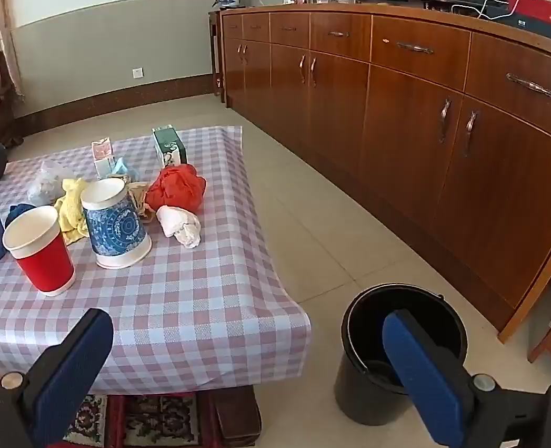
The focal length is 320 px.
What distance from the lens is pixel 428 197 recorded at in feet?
3.02

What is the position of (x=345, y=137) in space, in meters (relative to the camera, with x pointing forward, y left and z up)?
(1.221, -0.279, 0.335)

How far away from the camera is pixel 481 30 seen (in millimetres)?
561

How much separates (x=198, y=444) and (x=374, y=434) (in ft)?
1.21

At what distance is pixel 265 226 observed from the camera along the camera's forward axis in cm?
115.2

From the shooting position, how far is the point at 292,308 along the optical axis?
1.018 feet

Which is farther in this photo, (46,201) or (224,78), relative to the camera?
(224,78)

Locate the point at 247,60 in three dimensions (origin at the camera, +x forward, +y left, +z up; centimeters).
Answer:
(181.0, 15.9, 100.7)

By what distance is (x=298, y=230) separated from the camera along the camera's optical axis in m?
1.14

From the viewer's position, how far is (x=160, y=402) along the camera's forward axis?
525 millimetres

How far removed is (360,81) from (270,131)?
862 mm

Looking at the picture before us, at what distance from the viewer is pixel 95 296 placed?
294 millimetres

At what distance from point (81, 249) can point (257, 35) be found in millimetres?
1661

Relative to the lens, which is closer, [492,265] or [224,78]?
[492,265]

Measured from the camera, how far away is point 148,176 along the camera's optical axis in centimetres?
50.7

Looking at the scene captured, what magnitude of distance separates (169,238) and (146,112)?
7.840ft

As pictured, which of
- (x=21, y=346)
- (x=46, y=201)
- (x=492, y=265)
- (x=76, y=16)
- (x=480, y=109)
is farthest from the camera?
(x=76, y=16)
